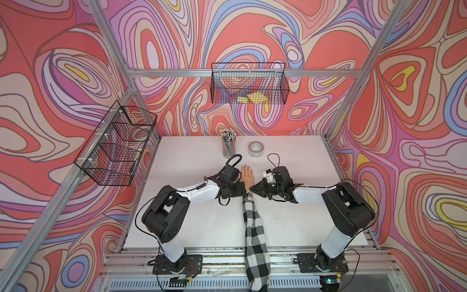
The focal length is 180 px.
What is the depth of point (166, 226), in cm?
46.3
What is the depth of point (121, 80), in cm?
88.1
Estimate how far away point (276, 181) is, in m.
0.789
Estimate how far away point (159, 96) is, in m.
1.030
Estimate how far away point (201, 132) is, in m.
1.240
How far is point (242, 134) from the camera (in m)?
1.258
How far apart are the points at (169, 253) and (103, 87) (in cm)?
72.0
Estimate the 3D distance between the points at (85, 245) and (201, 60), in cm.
93.0
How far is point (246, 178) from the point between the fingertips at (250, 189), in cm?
9.1
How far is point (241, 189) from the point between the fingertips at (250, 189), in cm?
9.2
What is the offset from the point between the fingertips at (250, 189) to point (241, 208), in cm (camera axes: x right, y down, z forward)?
-4.9, 8.7, -2.8
